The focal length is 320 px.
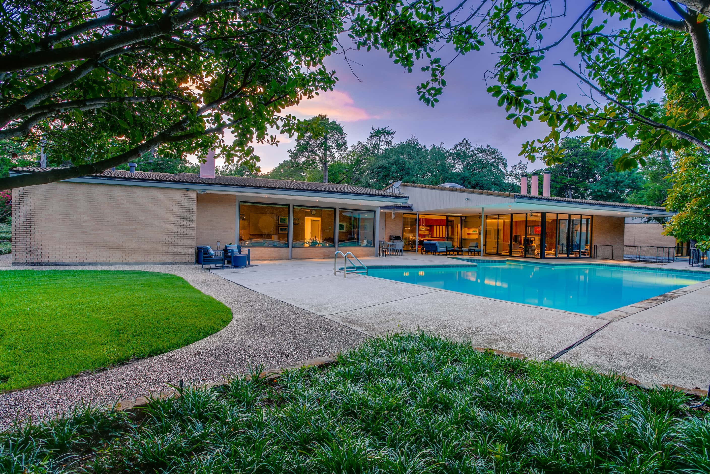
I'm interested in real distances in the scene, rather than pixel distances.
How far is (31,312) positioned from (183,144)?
11.2 feet

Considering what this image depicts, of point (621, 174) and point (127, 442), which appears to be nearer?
point (127, 442)

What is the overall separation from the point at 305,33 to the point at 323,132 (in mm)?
1183

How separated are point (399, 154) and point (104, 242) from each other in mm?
28327

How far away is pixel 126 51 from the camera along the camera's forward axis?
97.2 inches

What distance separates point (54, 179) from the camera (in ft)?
6.93

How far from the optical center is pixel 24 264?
10.5 meters

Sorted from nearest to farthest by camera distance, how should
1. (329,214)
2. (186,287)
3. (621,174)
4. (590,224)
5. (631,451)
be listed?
(631,451) → (186,287) → (329,214) → (590,224) → (621,174)

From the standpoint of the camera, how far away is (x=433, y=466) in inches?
66.3

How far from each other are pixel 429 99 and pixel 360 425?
3.03m

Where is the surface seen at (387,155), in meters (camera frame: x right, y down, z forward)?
(3.47, -8.64, 33.69)

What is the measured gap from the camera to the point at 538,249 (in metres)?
19.0

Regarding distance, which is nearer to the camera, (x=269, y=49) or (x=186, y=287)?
(x=269, y=49)

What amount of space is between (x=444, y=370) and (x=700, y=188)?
19.8 ft

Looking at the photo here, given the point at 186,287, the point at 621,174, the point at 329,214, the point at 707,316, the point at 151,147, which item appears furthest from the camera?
the point at 621,174

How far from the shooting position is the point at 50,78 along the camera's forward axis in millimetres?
3184

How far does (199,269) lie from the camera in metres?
11.0

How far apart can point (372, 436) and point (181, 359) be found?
2427mm

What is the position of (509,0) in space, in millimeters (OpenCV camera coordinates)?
(1476, -2252, 3014)

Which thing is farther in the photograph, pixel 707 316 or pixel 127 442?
pixel 707 316

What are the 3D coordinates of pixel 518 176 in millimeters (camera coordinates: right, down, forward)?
(21277, -7831, 41156)

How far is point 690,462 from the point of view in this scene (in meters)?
1.67

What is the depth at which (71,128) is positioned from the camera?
3803 mm
